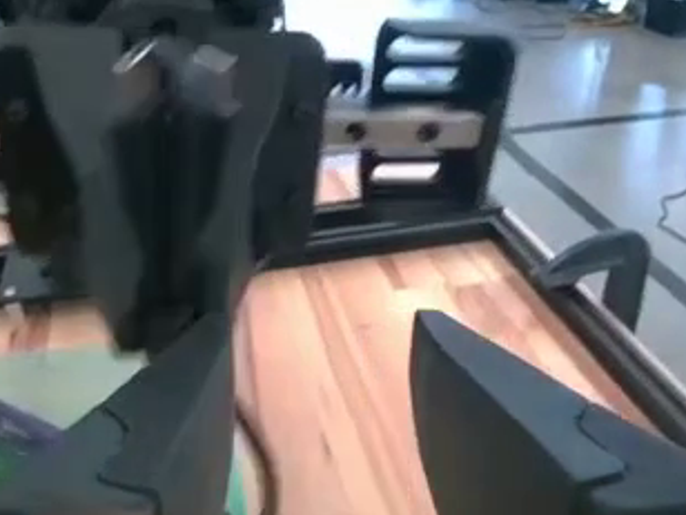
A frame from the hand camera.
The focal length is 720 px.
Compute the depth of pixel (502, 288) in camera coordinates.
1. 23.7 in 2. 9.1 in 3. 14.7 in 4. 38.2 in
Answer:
1
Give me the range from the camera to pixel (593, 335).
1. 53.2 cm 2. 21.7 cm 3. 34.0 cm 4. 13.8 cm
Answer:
1
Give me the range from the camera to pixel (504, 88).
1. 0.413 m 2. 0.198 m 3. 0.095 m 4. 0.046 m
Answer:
2
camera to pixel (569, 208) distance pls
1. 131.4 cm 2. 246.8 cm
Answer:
2
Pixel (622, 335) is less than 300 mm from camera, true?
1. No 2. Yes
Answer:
1
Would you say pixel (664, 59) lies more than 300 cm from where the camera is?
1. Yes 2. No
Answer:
1
